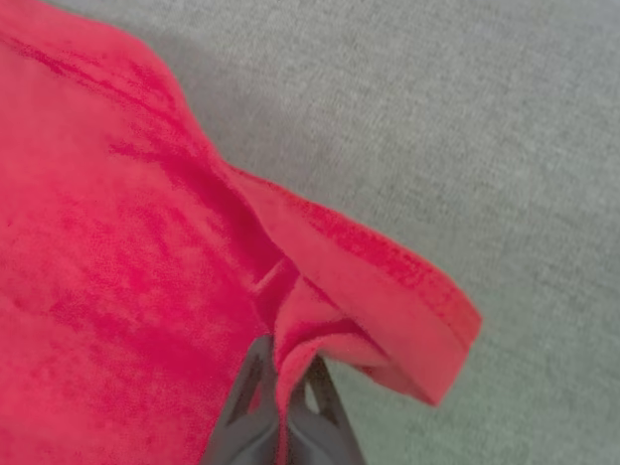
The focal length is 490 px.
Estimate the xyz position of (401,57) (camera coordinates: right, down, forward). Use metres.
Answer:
(0.031, -0.059, 0.175)

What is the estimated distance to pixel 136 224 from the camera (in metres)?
0.15

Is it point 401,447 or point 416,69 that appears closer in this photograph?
point 401,447

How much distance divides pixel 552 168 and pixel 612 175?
0.02 m

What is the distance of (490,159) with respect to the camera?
0.539 ft

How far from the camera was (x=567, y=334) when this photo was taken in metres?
0.15

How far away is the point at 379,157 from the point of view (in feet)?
0.53

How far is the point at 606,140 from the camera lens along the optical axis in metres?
0.17

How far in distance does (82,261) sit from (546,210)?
14.7 cm

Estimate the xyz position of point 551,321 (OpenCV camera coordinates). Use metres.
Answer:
(0.072, 0.027, 0.151)

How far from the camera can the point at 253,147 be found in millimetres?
162

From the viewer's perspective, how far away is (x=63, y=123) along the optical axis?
6.36 inches

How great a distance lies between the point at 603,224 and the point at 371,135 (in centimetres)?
7.7

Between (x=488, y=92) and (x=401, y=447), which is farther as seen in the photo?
(x=488, y=92)

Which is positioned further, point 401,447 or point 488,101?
point 488,101

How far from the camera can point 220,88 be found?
6.59 inches

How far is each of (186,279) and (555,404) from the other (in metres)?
0.12

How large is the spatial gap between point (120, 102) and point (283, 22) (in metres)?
0.06

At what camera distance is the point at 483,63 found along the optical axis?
176 mm

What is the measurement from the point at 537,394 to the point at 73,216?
0.498ft

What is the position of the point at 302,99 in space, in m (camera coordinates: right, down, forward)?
(-0.003, -0.044, 0.167)
